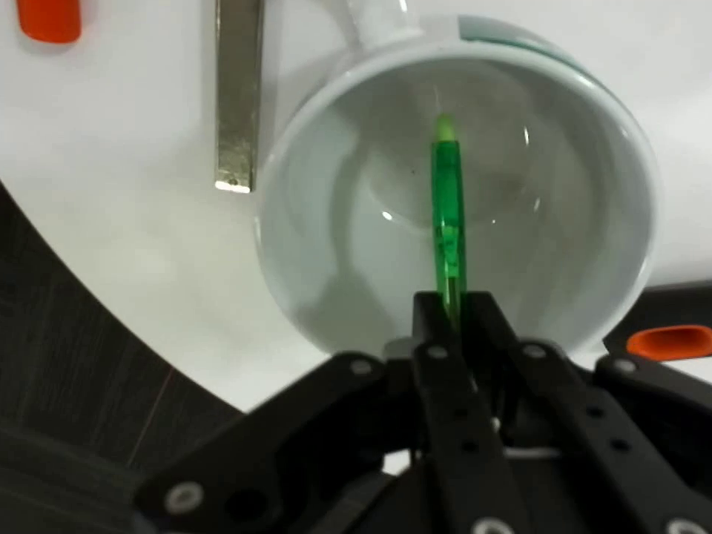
Q: How much distance separates the camera from point 699,137?
A: 221mm.
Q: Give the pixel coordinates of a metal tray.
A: Not in this picture.
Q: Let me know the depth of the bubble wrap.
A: Not in view.
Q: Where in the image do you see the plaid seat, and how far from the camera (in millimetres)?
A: No plaid seat in this image.
Q: Locate the green pen and estimate the distance from the camera (millimetres).
A: 447,192, 179mm
Q: Point 233,33: more than 300mm from the lens or not? Reply YES or NO.
A: NO.
